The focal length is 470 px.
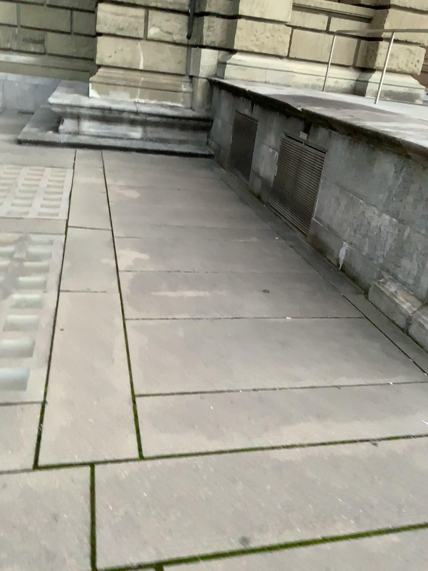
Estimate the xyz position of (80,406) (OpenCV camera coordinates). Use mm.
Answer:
(-599, 571, 2129)

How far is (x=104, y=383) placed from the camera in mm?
2301

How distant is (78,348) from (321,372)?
1339 millimetres

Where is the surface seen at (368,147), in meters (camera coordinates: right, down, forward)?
(1.23, -1.05, 3.75)

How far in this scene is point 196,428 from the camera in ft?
6.87

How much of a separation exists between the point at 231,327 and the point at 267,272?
1.05 meters

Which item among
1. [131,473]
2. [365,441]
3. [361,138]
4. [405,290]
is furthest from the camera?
[361,138]

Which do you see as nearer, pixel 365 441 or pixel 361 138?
pixel 365 441

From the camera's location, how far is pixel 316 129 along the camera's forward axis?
15.0 feet

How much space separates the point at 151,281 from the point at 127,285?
20cm

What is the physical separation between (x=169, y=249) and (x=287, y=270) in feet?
3.36

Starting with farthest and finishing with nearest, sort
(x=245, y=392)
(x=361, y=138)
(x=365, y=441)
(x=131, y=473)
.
1. (x=361, y=138)
2. (x=245, y=392)
3. (x=365, y=441)
4. (x=131, y=473)

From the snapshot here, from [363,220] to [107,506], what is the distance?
2.97 metres

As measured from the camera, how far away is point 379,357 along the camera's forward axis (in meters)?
2.85

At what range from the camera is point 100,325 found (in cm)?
278

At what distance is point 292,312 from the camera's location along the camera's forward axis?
3.24m

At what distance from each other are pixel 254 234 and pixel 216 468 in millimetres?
3190

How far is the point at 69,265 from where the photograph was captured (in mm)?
3510

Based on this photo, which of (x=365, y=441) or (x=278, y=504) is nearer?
(x=278, y=504)

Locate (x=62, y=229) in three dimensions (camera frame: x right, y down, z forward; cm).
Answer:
(-134, -44, 419)

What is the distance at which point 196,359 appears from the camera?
102 inches

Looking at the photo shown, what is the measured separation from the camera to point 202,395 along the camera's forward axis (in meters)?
2.32

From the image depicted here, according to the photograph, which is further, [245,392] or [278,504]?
[245,392]
